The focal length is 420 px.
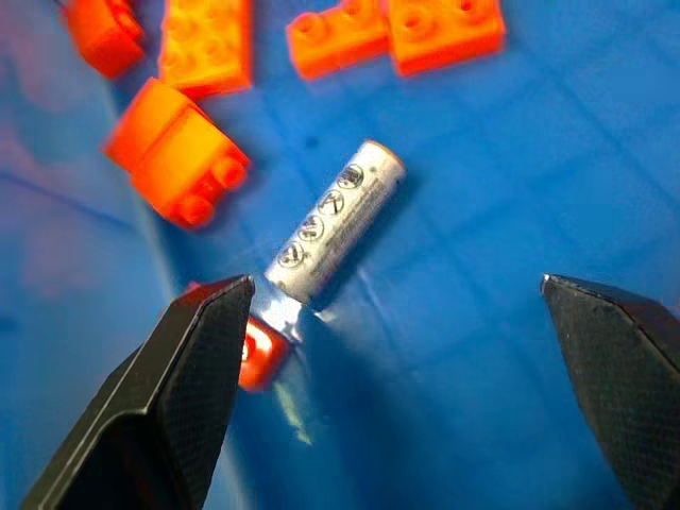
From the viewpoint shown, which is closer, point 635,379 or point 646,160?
point 635,379

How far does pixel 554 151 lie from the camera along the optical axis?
0.374ft

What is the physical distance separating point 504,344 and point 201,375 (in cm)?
7.1

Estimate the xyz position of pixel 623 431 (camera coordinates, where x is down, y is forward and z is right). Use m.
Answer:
(0.030, 0.071, 0.049)

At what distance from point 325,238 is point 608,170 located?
0.076 m

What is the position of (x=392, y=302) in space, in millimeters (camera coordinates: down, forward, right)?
(13, 113, 15)

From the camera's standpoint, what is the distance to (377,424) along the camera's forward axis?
0.104m

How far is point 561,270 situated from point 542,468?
4.7 centimetres

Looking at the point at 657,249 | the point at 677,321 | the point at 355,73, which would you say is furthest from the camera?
the point at 355,73

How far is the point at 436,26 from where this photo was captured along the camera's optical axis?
0.407 feet

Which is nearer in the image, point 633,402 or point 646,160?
point 633,402

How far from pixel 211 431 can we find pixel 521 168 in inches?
3.96

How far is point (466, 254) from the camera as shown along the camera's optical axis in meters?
0.112

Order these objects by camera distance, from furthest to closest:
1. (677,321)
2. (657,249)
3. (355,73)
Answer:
1. (355,73)
2. (657,249)
3. (677,321)

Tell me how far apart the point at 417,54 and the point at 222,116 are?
6.8 centimetres

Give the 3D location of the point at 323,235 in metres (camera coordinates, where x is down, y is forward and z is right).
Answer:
(-0.005, 0.110, -0.003)

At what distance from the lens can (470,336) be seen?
105 mm

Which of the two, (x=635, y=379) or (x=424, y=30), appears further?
(x=424, y=30)

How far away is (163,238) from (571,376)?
0.116 m

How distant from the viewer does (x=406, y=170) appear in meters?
0.119

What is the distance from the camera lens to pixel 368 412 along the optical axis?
0.345 feet

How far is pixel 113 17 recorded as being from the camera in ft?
0.508

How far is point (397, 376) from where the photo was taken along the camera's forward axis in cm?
10.6
